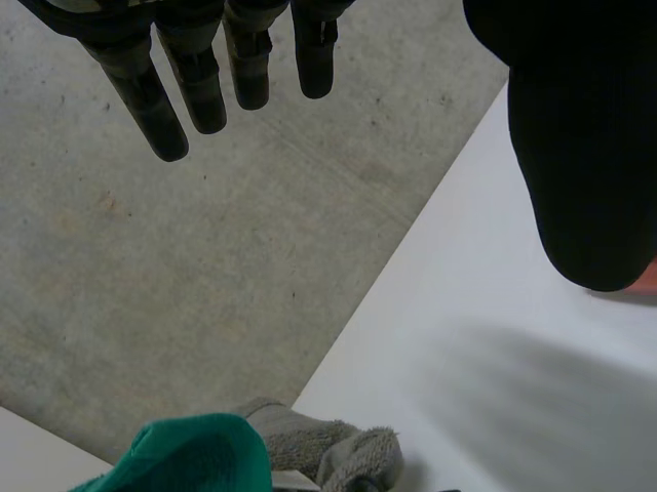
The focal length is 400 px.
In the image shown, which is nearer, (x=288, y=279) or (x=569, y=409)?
(x=569, y=409)

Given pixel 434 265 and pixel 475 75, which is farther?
pixel 475 75

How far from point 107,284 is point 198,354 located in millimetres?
170

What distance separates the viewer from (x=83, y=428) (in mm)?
592

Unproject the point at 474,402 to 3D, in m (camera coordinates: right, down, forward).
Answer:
(0.110, 0.116, 0.304)

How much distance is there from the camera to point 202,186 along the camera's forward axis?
2.022 ft

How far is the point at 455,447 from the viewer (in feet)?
0.958

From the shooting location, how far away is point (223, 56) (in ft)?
2.014

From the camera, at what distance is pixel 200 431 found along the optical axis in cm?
19.7

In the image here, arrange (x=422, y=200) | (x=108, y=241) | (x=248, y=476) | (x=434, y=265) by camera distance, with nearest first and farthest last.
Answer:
(x=248, y=476) < (x=434, y=265) < (x=108, y=241) < (x=422, y=200)

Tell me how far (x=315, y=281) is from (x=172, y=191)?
0.261 meters

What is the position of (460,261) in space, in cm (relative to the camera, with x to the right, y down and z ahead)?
(14.8, 1.4, 45.5)

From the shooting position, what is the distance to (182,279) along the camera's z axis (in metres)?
0.614

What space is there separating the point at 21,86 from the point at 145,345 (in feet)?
1.343

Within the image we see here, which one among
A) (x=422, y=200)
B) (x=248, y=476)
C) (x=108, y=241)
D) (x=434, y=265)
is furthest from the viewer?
(x=422, y=200)

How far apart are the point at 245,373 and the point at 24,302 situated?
334mm

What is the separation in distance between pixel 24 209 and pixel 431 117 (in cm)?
64.4

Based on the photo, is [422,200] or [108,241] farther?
[422,200]

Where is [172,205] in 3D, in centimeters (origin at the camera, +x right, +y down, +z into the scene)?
(-23.7, -6.7, 60.9)

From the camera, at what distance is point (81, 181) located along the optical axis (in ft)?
1.911

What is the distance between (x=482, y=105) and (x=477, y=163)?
0.601 ft

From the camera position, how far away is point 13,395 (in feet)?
1.878

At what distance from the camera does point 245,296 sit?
2.079ft
